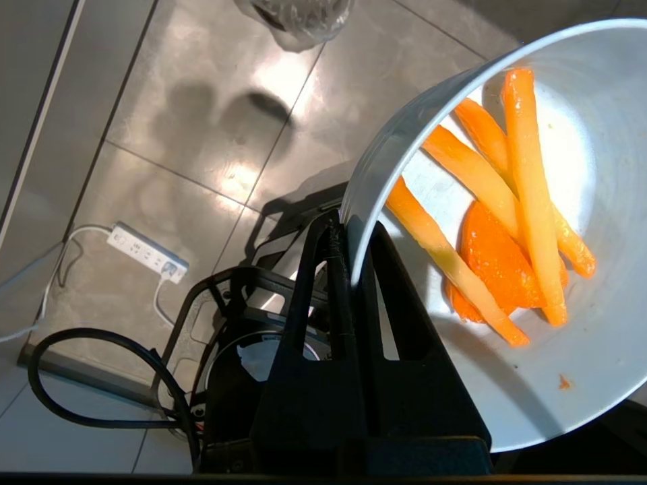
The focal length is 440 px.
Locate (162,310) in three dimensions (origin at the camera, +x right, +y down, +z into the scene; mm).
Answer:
(-448, 190, 1206)

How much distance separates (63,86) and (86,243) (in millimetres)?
572

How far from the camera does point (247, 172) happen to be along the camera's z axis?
1.111 metres

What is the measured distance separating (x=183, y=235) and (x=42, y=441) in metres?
0.567

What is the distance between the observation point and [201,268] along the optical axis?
1.175 m

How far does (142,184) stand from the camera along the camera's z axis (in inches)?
42.70

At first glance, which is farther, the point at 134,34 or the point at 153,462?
the point at 153,462

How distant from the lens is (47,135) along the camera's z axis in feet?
2.192

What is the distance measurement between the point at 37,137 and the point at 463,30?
3.107 ft

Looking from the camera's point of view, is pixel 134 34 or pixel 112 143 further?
pixel 112 143

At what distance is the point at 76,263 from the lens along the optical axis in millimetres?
1128

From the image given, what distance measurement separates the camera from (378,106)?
3.619 feet

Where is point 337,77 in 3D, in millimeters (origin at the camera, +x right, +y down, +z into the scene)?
(34, -398, 1066)

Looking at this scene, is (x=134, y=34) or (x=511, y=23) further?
(x=511, y=23)

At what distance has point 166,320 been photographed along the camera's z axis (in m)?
1.203

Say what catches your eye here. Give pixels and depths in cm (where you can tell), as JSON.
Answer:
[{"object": "power strip", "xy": [145, 250], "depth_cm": 111.0}, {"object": "dish", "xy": [639, 169]}, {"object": "scraps", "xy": [517, 202]}]

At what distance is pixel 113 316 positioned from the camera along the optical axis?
1193 mm

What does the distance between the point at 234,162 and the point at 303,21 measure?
0.413 m
